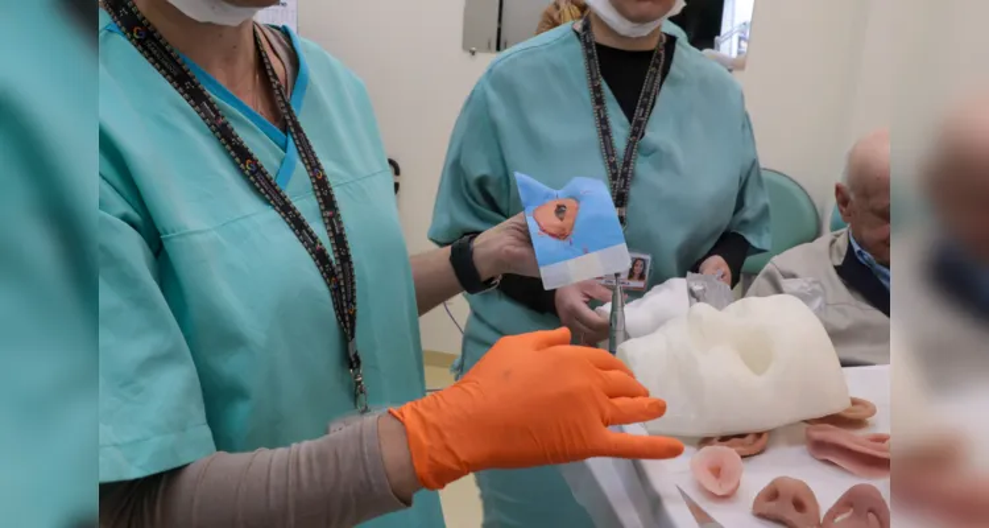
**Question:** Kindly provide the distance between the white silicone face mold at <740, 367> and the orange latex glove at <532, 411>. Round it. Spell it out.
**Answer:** Twenty-three centimetres

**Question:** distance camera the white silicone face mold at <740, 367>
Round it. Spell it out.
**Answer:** Eighty-eight centimetres

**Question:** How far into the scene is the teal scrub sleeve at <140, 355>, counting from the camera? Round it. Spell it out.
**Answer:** Sixty-nine centimetres

